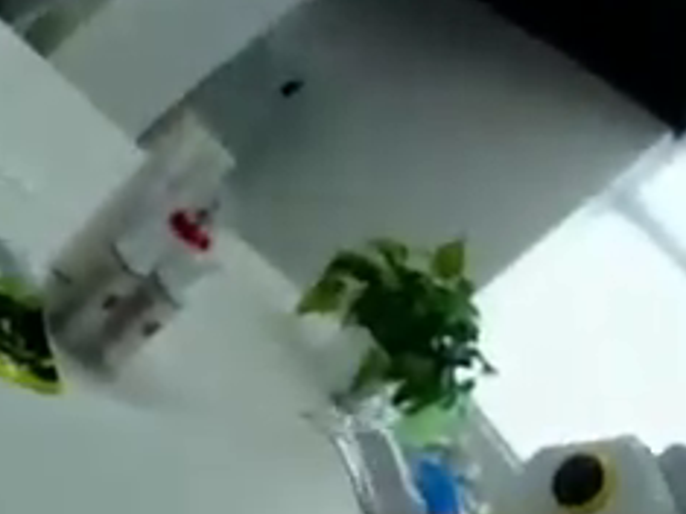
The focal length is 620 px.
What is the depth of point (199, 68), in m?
2.825
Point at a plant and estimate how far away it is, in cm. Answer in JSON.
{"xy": [407, 293], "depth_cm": 115.0}
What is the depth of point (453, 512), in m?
0.962
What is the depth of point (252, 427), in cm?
65.9
